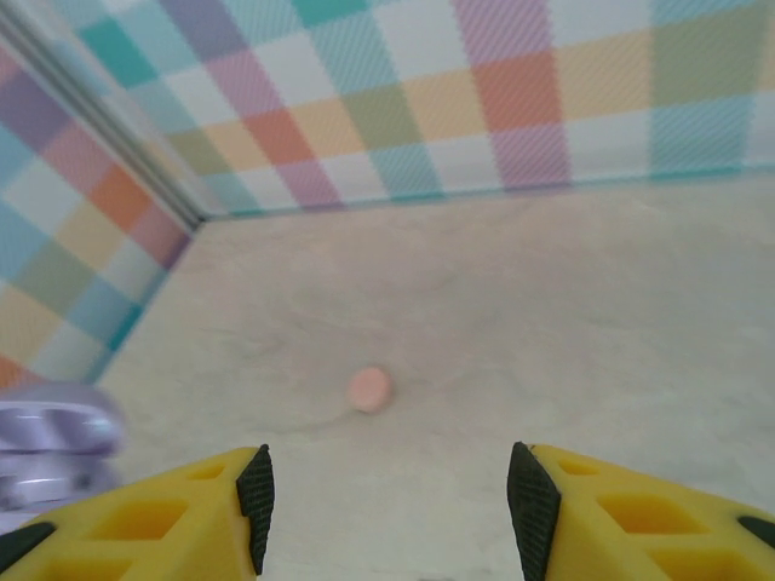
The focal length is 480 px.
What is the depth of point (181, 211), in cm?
90.2
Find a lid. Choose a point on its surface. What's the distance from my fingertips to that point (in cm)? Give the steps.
Where the fingertips would meet: pixel (389, 471), depth ≈ 9.3 cm
Lid: pixel (68, 418), depth ≈ 13.5 cm
Forward = object depth - fingertip depth = 13.5 - 9.3 = 4.2 cm
Right of the fingertips ≈ -9.1 cm
Down from the fingertips ≈ 0.1 cm
Total distance = √(forward² + right² + down²) = √(4.2² + (-9.1)² + 0.1²) = 10.0 cm
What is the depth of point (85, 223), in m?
0.762
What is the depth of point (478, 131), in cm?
58.8
